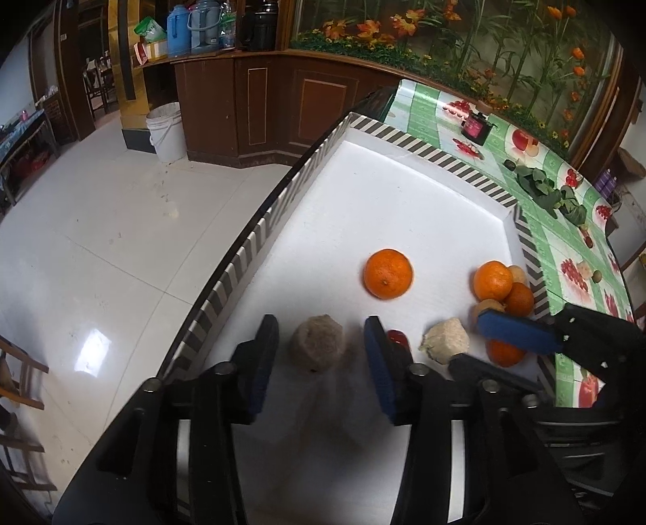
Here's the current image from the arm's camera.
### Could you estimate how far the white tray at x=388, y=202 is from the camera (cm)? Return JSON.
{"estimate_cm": 20.9}

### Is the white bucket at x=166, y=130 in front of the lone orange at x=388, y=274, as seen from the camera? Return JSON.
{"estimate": false}

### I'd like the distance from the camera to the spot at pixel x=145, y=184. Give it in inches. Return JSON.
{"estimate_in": 49.5}

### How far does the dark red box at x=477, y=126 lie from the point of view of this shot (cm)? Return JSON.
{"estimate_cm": 37.5}

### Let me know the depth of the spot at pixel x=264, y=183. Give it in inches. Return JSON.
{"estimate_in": 53.6}

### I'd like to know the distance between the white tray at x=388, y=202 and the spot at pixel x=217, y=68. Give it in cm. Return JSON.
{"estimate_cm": 129.5}

